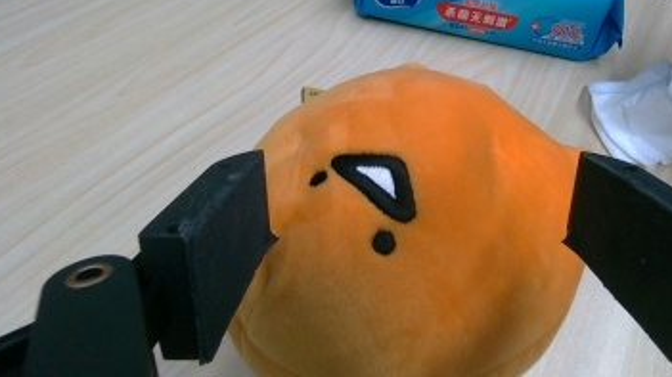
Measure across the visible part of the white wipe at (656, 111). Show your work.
Actual span ≈ 6.5 cm
Edges: (644, 71), (671, 161)
Span in pixels = sqrt((671 - 644)^2 + (161 - 71)^2) = 94 px
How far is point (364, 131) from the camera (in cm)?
10.0
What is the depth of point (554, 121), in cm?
28.3
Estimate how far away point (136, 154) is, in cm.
23.5
